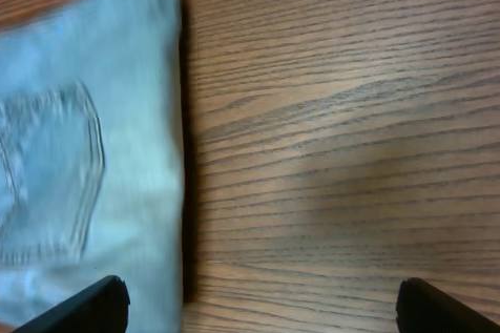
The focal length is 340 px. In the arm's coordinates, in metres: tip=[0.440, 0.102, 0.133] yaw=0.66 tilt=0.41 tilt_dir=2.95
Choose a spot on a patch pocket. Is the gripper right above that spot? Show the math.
Patch pocket: at (41, 126)
Spot straight below the gripper: (320, 197)
Error right in the image: about -0.221 m
Error up in the image: about 0.046 m
Image right, in the arm's axes = (cos(yaw), sin(yaw)) = (cos(0.66), sin(0.66)) = (0.790, 0.613)
Image up, in the arm's axes = (-sin(yaw), cos(yaw)) = (-0.613, 0.790)
Move = error right * image right + error up * image up = -0.221 * (0.790, 0.613) + 0.046 * (-0.613, 0.790) = (-0.203, -0.099) m
Goal = tip + move = (0.440, 0.102) + (-0.203, -0.099) = (0.237, 0.003) m
Length of the move = sqrt((-0.203)^2 + (-0.099)^2) = 0.226 m
Lined up (within 0.02 m)? 0.226 >= 0.02, so no
